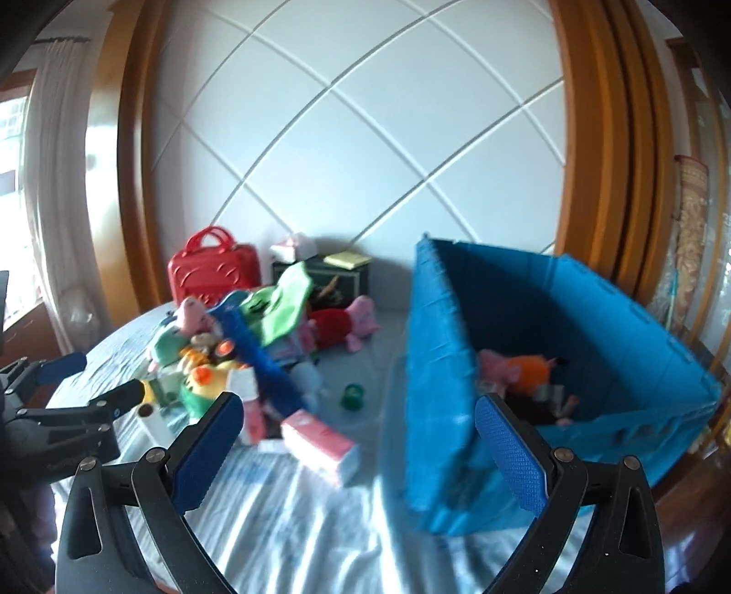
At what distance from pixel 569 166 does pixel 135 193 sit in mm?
1613

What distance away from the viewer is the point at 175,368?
1.686 ft

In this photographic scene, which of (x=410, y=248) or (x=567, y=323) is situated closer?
(x=567, y=323)

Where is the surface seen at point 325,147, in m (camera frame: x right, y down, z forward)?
(-0.107, -0.501, 0.769)

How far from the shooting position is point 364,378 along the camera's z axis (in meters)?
0.637

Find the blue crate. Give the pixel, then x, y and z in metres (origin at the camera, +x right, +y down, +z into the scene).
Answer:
(548, 365), at (0.432, 0.130, 0.534)

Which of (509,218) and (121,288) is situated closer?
(509,218)

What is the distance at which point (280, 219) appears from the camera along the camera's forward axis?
89.9 cm

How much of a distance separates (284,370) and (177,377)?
24.6 centimetres

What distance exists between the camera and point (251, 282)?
81.1 centimetres

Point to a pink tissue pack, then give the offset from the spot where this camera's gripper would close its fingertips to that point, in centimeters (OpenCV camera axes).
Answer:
(320, 443), offset (-5.9, 15.8, 24.4)

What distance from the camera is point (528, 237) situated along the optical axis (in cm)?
74.2

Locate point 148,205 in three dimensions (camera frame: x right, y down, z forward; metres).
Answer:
(-0.919, -0.448, 0.912)

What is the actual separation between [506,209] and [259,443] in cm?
87.6

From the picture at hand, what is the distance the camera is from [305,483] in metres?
0.389

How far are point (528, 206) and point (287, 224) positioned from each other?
78.7 cm

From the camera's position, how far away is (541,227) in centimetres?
71.7

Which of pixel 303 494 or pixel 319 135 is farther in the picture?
pixel 319 135

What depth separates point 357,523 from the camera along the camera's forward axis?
0.327 m
